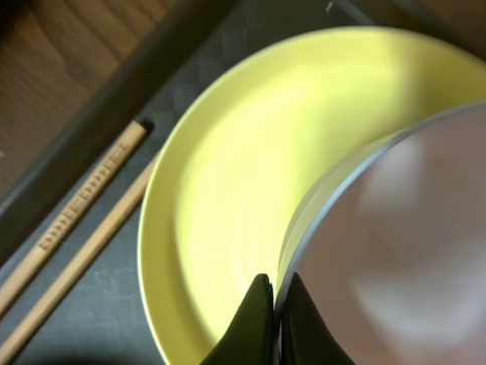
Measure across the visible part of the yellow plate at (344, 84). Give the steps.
Actual size ≈ 16.1 cm
Edge pixels: (140, 277), (429, 37)
Apparent size = √((429 - 140)² + (277 - 37)²) = 376 px
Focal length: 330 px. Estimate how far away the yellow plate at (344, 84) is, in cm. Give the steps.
Distance = focal length · actual size / apparent size = 330 · 16.1 / 376 = 14.1 cm
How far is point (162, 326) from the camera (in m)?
0.140
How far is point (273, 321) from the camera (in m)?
0.072
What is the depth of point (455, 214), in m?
0.143
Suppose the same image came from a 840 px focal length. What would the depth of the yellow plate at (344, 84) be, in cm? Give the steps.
Distance = focal length · actual size / apparent size = 840 · 16.1 / 376 = 36.0 cm
